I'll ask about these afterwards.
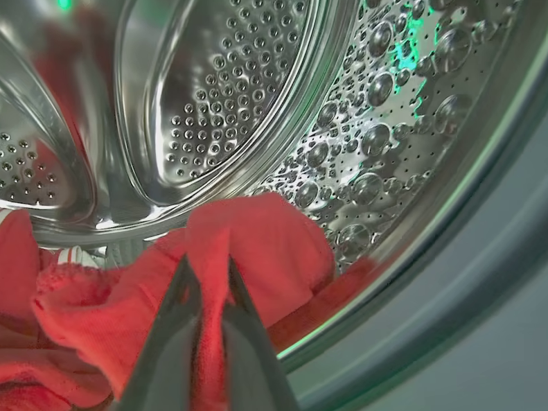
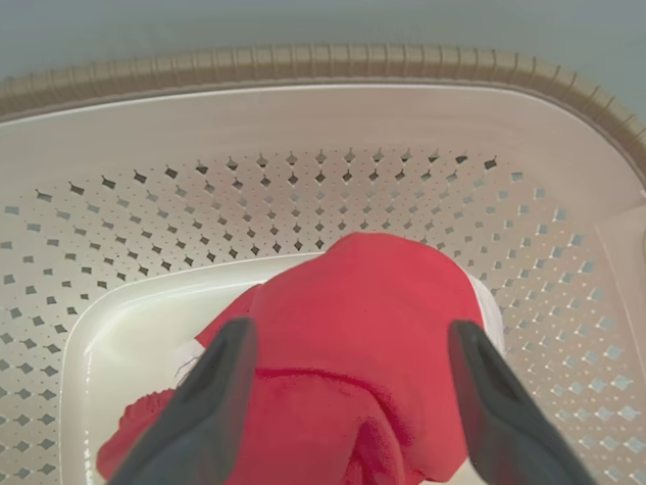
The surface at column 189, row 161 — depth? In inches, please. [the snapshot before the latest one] Estimated at 14.4 inches.
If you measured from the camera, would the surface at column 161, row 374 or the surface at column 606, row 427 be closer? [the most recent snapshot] Should be the surface at column 606, row 427.
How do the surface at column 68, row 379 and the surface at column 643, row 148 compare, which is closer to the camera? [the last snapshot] The surface at column 643, row 148 is the nearer one.
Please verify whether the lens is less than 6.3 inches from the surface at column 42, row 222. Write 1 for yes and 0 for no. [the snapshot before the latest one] 0
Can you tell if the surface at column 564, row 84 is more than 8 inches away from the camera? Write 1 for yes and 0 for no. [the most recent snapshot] 0
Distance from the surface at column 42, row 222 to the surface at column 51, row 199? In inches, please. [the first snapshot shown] Estimated: 1.1 inches.
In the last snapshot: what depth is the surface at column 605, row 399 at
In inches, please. The depth is 6.1 inches.
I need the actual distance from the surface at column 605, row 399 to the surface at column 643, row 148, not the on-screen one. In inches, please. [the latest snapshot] Looks like 3.2 inches.
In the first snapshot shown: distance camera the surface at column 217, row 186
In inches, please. It's roughly 14.9 inches from the lens.
